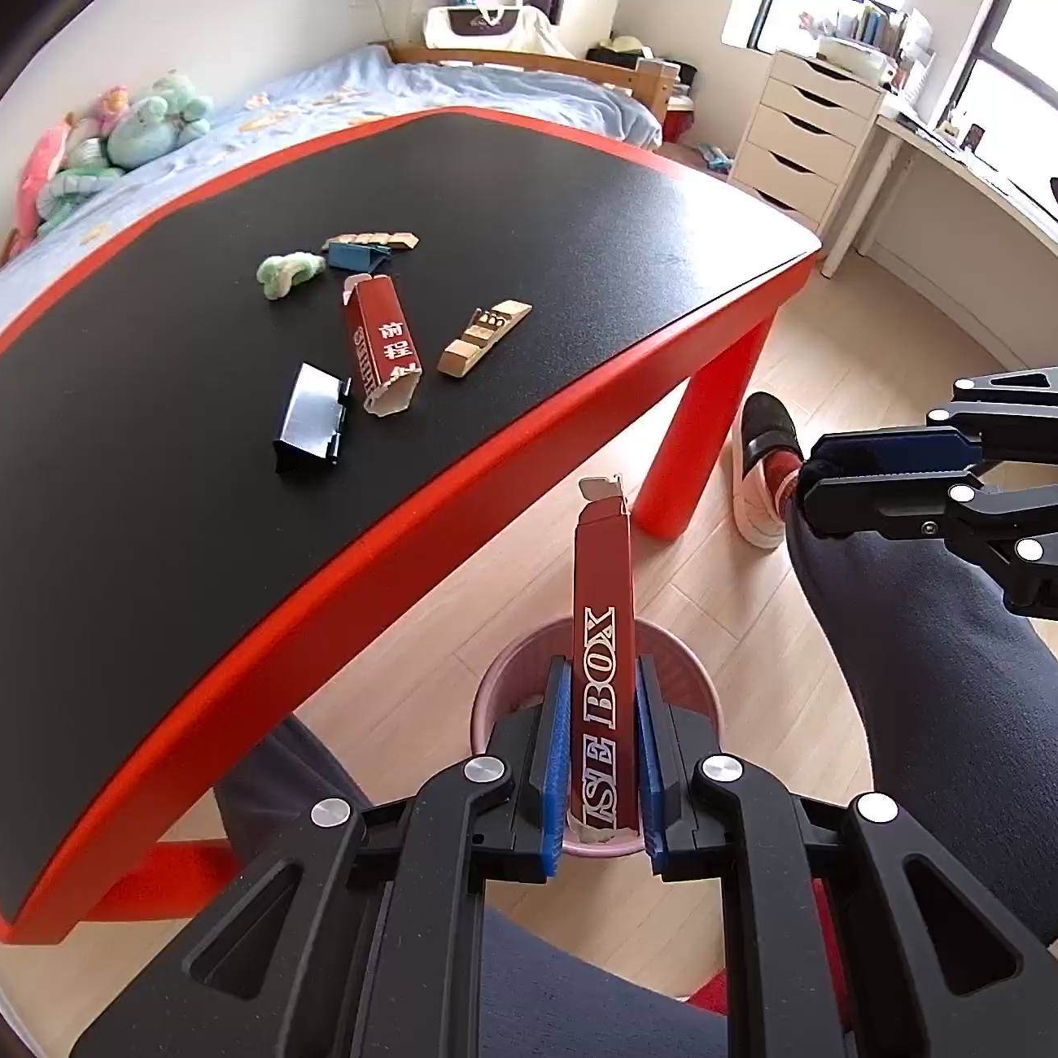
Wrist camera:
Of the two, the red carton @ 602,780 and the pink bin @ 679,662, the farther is the pink bin.
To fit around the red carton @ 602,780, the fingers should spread 1.4 cm.
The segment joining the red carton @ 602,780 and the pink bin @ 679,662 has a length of 34.6 cm.
